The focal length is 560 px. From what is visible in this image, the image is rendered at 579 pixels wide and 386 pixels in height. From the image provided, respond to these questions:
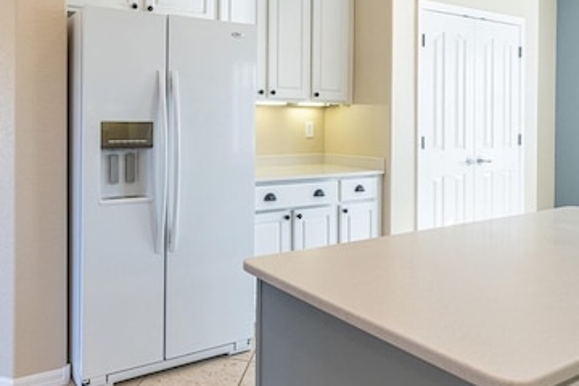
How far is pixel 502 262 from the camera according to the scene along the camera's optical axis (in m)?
1.36

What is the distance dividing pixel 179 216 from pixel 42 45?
0.99 meters

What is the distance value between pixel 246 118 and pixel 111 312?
1.18 m

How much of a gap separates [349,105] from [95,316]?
2428mm

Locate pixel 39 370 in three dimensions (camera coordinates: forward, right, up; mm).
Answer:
(2466, -1145, -814)

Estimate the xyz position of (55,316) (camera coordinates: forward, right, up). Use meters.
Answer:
(2.52, -1.09, -0.57)

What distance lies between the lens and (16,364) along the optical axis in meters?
2.40

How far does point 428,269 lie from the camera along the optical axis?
1280mm

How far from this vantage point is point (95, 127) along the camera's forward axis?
240 cm

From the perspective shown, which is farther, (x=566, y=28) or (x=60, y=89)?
(x=566, y=28)

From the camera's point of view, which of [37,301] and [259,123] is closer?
[37,301]

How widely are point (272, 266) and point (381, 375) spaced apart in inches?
15.8

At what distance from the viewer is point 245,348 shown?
300cm

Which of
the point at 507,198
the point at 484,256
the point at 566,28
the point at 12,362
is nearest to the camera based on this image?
the point at 484,256

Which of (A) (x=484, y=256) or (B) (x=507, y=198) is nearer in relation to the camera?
(A) (x=484, y=256)

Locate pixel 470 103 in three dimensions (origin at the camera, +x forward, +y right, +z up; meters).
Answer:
(4.31, 1.32, 0.66)

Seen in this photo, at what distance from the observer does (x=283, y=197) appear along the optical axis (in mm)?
3319

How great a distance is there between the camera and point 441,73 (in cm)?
410

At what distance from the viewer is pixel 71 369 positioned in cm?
257

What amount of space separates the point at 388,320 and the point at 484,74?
151 inches

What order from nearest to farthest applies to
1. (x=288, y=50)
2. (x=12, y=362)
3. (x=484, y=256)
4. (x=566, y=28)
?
(x=484, y=256)
(x=12, y=362)
(x=288, y=50)
(x=566, y=28)

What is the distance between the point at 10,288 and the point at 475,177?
332cm

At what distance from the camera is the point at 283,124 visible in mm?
4137
